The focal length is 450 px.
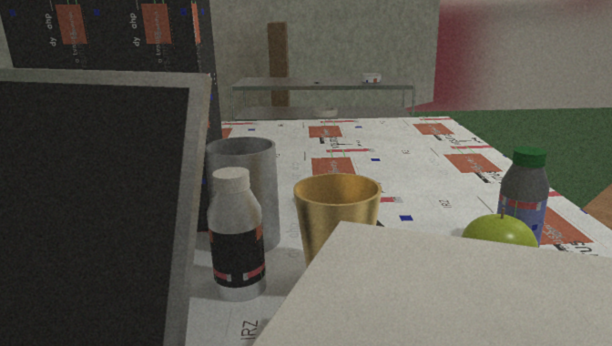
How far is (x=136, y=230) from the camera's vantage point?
265 millimetres

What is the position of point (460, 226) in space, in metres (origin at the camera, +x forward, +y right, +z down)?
(0.521, 0.183, 0.063)

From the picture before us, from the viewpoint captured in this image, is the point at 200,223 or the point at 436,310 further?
the point at 200,223

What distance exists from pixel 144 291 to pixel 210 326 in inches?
4.82

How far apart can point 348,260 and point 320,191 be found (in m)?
0.15

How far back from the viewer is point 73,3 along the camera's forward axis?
45.8 centimetres

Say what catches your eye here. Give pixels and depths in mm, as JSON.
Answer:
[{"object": "bottle", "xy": [236, 237], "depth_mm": 376}]

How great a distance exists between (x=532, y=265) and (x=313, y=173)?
469mm

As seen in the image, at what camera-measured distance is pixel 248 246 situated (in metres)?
0.38

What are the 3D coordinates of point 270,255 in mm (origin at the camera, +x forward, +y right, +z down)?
(473, -36, 87)

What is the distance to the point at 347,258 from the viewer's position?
0.909 feet

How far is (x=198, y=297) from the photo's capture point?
16.03 inches

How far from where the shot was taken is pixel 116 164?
0.894 feet

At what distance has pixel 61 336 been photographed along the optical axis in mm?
275

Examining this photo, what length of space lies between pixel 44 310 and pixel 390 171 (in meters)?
0.53

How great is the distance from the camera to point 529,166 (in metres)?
0.42
